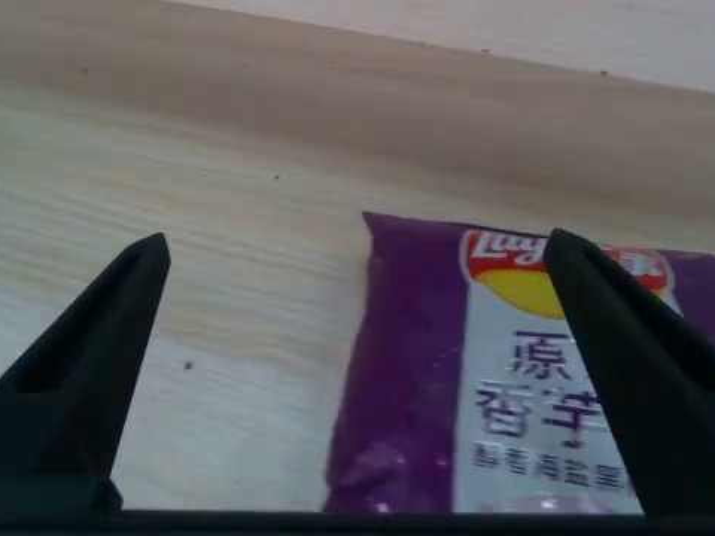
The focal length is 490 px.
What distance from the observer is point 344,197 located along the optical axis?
0.30m

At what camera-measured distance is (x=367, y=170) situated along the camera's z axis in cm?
31.9

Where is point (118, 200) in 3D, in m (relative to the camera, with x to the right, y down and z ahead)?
(-0.143, -0.041, 0.282)

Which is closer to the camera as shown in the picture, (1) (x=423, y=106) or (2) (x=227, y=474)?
(2) (x=227, y=474)

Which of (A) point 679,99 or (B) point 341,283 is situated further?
(A) point 679,99

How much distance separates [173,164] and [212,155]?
0.083 ft

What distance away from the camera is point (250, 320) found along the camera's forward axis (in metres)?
0.25

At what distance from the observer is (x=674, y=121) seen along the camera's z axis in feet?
1.13

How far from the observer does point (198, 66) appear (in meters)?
0.36

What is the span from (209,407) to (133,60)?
0.29m

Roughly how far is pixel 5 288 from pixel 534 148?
1.083 ft

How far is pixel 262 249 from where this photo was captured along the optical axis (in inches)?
10.76

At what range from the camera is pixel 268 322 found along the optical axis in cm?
24.6

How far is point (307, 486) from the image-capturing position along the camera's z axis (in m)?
0.20

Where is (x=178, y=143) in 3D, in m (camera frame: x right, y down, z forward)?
(-0.120, -0.083, 0.317)

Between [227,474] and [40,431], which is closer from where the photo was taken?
[40,431]

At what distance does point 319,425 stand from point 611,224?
0.22 meters

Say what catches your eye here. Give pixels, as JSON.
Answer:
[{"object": "chip bag", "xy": [447, 371]}]
